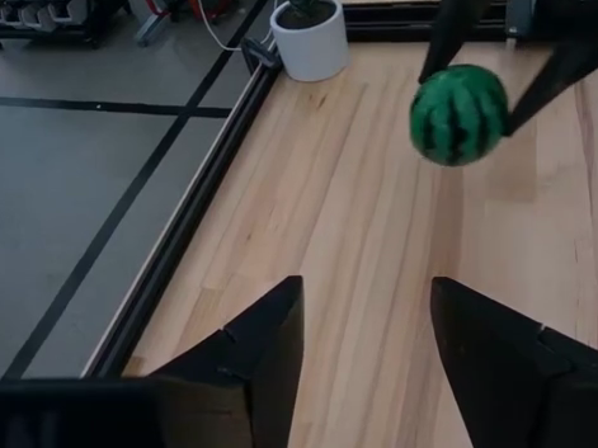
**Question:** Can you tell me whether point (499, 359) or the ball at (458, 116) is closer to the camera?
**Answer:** Point (499, 359)

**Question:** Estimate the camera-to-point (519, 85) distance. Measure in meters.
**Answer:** 0.470 meters

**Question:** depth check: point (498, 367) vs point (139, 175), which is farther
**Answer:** Point (139, 175)

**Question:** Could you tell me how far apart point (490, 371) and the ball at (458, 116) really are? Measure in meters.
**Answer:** 0.177 meters

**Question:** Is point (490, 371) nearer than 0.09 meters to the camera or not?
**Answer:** Yes

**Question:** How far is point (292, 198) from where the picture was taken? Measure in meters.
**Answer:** 0.453 meters

